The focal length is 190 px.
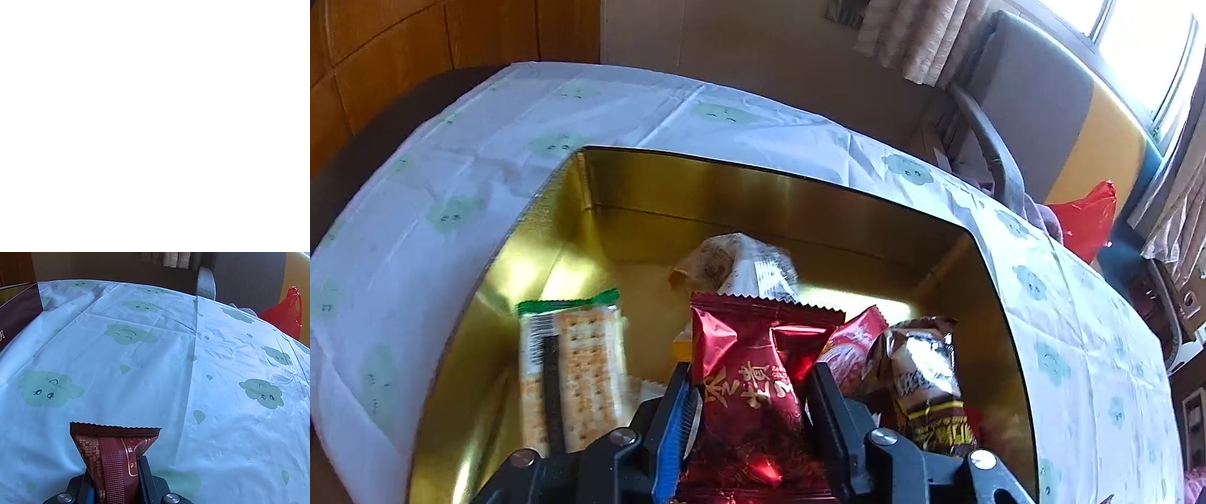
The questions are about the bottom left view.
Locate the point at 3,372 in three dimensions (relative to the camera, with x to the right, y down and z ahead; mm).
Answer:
(-153, -12, 152)

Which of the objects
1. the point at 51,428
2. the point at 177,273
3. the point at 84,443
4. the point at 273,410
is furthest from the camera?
the point at 177,273

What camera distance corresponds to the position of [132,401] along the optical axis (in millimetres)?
160

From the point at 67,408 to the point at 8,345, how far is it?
148 mm

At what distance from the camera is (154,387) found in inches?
6.94

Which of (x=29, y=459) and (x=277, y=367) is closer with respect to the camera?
(x=29, y=459)

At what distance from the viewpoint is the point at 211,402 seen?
6.85 inches

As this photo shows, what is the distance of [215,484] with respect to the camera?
0.116 meters

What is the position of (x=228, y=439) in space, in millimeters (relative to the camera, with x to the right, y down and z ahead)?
(63, 48, 147)

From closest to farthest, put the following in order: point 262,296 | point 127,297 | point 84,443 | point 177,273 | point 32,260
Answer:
point 84,443 → point 127,297 → point 262,296 → point 177,273 → point 32,260

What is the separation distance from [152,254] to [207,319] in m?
0.835

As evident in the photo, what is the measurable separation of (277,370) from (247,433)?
145 mm

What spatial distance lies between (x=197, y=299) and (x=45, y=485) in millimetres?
395

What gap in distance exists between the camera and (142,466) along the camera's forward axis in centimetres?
9.3

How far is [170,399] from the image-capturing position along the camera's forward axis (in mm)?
168

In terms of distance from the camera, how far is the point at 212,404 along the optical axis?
172 millimetres

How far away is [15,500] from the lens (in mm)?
79

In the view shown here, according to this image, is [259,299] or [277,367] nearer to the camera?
[277,367]

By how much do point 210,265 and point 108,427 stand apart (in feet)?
3.641

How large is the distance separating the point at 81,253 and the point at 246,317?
1.401 m

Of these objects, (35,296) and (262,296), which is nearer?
(35,296)

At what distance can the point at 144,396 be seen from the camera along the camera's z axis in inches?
6.53

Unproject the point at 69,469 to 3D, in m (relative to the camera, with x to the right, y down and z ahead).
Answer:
(-0.055, 0.060, 0.106)
